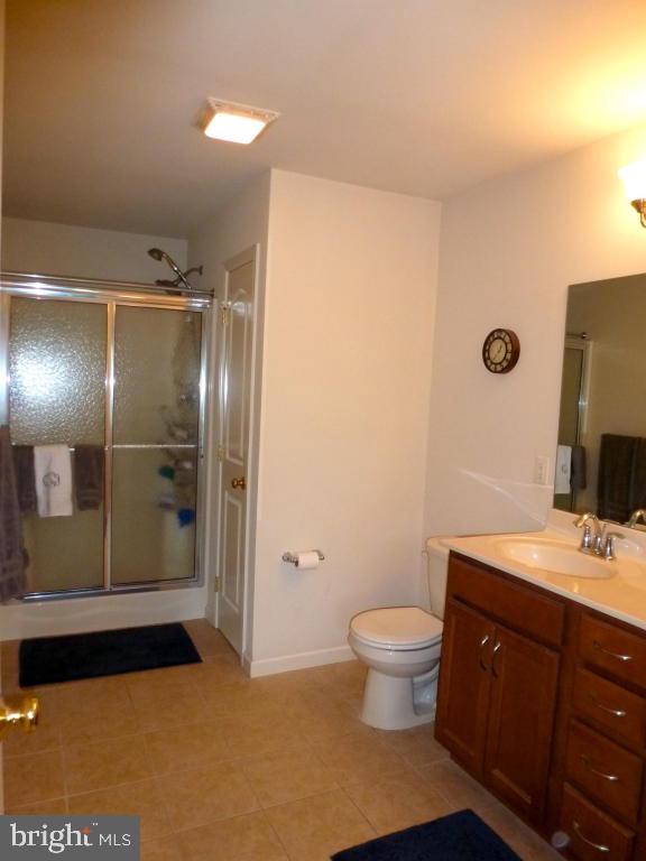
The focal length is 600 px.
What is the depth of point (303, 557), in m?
2.917
